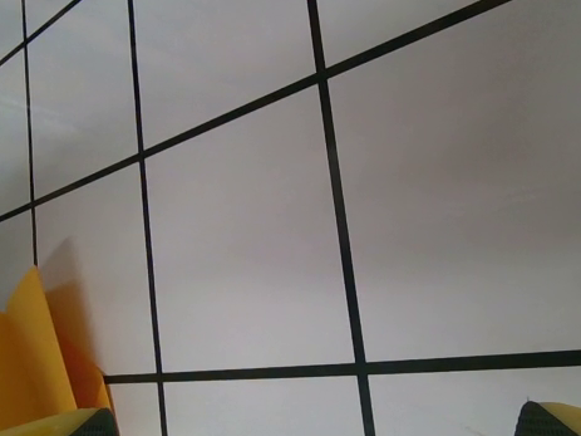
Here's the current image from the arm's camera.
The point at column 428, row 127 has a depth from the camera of one hundred fifty-one millimetres.
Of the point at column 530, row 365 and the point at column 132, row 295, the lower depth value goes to the point at column 530, row 365.
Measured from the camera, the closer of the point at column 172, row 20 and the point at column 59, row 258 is the point at column 172, row 20.
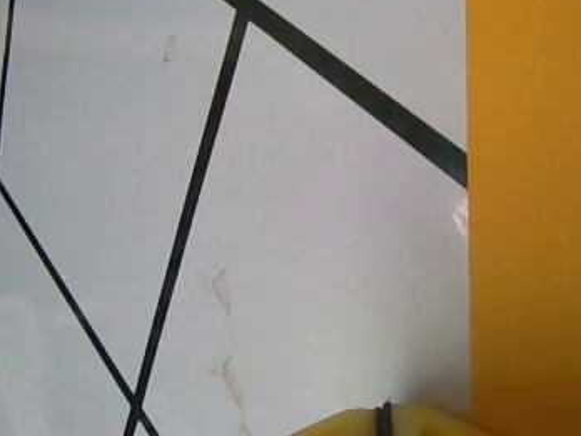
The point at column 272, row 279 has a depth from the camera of one hundred sixteen millimetres.
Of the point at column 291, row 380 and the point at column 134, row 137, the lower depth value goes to the point at column 291, row 380.
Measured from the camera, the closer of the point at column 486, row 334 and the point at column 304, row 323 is the point at column 486, row 334.
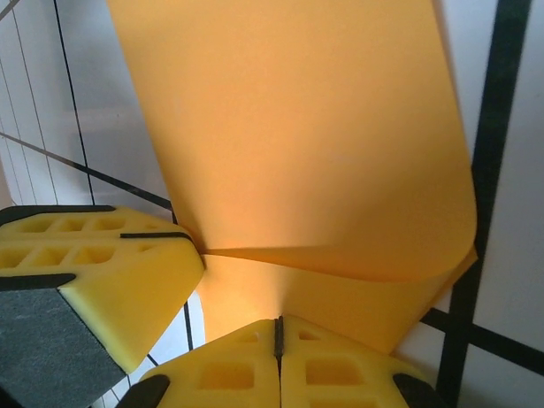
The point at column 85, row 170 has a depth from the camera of two hundred two millimetres.
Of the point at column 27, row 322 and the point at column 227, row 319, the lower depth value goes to the point at column 27, row 322.
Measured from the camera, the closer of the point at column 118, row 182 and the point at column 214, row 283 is the point at column 214, row 283.
